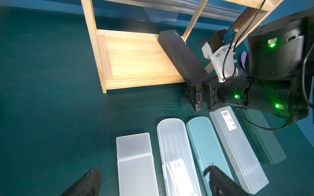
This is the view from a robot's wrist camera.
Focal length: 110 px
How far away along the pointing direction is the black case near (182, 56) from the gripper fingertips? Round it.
11 inches
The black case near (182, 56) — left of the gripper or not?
No
